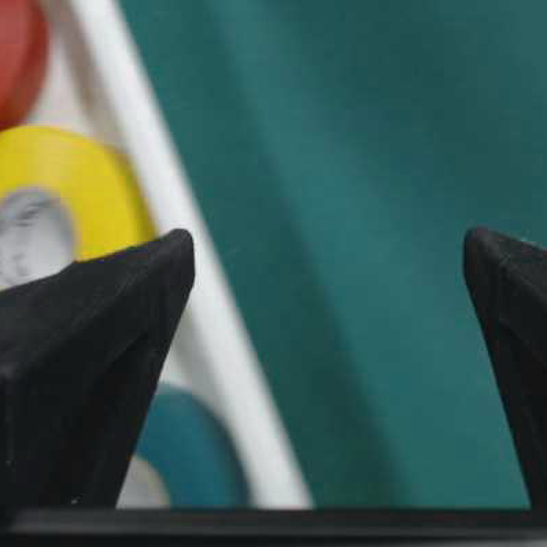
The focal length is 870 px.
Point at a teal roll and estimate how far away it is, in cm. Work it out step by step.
Position in the image: (185, 453)
Edges: (159, 475), (223, 429)
Apparent span = sqrt((223 - 159)^2 + (475 - 429)^2) = 79 px
Actual span: about 2.2 cm
Distance from the camera = focal length * actual span / apparent span = 870 * 2.2 / 79 = 24.2 cm
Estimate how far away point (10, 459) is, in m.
0.10
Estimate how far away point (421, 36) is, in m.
0.25
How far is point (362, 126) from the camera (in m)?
0.25
